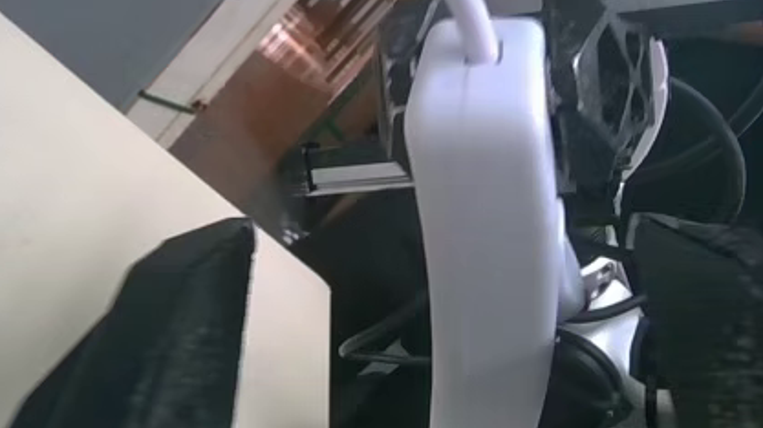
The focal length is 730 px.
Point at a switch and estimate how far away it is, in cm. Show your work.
Position in the image: (487, 225)
Opposite edges: (424, 247), (566, 236)
Size in the image = √((566 − 424)² + (247 − 236)²) = 142 px
True size ≈ 1.6 cm
Depth = focal length × true size ÷ size in the image = 730 × 1.6 ÷ 142 = 8.2 cm
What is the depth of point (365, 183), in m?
0.177
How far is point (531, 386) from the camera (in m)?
0.091
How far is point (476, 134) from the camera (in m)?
0.076
